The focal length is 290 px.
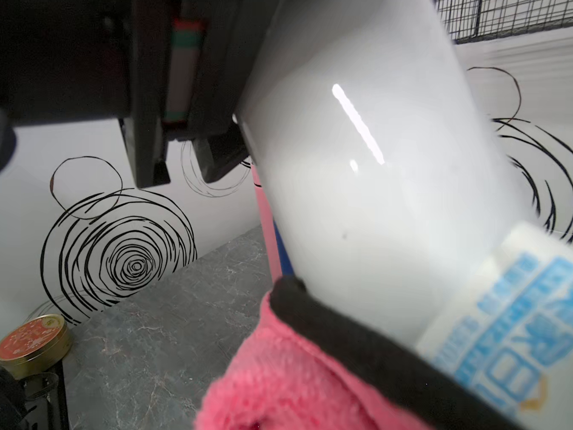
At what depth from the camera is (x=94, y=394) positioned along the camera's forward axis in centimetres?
36.5

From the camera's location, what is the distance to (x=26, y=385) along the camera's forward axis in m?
0.384

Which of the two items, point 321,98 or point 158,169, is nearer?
point 321,98

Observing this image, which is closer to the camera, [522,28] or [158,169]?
[158,169]

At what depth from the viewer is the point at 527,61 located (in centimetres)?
50.2

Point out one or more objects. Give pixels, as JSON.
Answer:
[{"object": "pink cloth", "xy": [277, 395]}]

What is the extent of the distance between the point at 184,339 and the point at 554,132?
0.666 m

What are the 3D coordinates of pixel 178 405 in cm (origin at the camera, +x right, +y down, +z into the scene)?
(-13.9, 22.6, 34.1)

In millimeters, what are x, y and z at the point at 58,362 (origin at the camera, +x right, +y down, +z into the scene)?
(-373, 224, 419)

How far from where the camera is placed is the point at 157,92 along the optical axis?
63 mm

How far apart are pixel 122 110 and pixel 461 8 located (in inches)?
24.70

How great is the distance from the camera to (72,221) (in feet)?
1.695

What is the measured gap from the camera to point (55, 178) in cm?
48.8

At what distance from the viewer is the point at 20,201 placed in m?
0.458

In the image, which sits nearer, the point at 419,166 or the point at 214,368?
the point at 419,166

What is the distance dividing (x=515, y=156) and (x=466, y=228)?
616 mm

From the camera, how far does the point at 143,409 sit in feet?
1.111

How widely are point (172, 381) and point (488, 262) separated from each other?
1.385 ft
